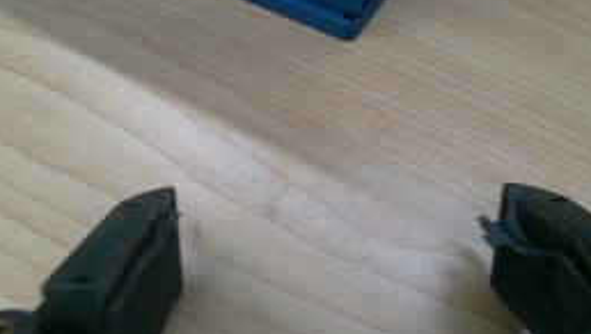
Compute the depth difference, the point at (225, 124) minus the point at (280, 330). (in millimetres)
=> 28mm.
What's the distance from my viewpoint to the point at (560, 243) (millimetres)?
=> 73mm.
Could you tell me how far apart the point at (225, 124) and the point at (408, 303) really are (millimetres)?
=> 63mm.
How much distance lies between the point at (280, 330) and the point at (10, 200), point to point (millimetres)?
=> 71mm.
